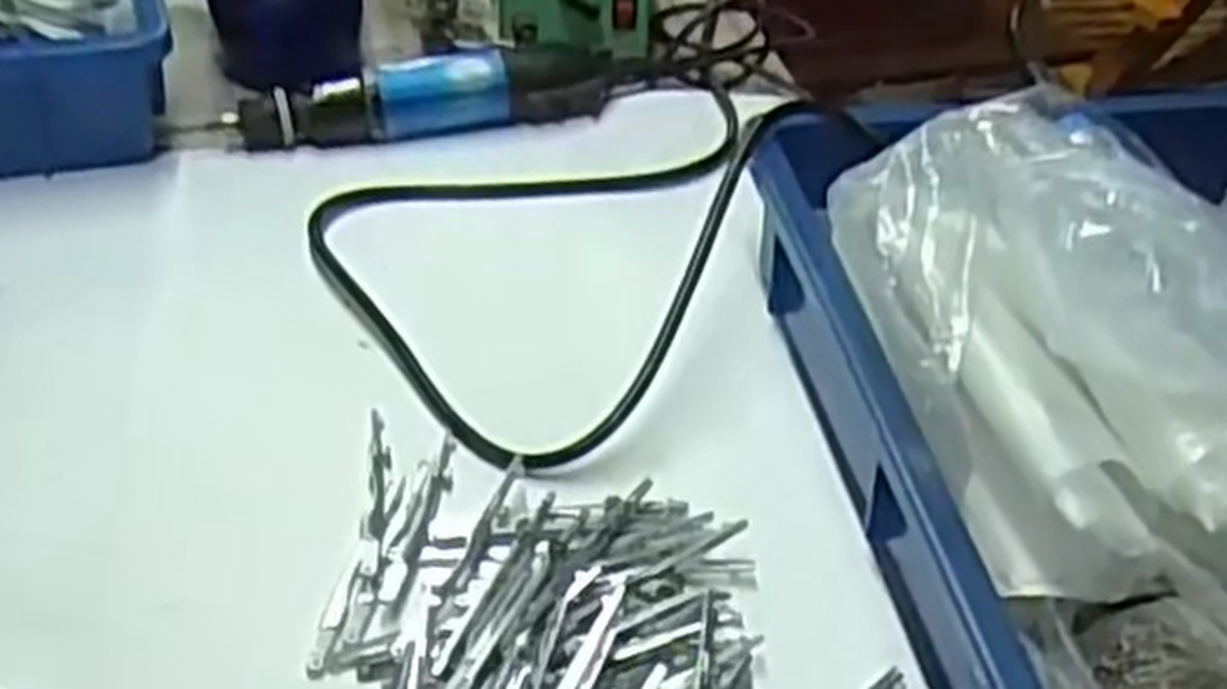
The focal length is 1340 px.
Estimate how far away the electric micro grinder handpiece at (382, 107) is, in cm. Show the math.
Opposite edges: (161, 132), (660, 67)
True span ≈ 27.2 cm
Span in pixels = √((660 − 161)² + (132 − 67)²) = 503 px
Distance from the camera = focal length × true span ÷ span in pixels = 1340 × 27.2 ÷ 503 = 72.5 cm
